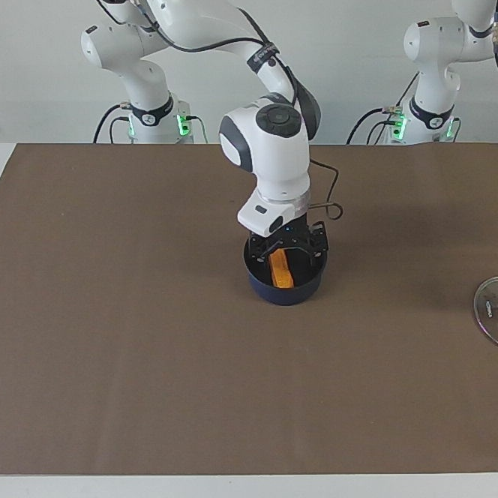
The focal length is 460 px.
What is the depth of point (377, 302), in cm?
96.8
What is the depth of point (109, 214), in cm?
110.1
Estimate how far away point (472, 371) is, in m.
0.88
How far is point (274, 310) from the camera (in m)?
0.96
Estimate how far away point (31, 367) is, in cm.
87.8
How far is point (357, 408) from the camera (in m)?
0.84
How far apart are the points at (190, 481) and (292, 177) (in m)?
0.54
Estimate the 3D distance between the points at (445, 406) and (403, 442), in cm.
10.6
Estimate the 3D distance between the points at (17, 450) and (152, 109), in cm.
86.3
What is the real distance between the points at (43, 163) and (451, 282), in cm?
104.8
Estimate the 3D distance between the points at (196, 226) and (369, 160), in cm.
48.9
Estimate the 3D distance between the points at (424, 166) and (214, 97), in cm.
102.5
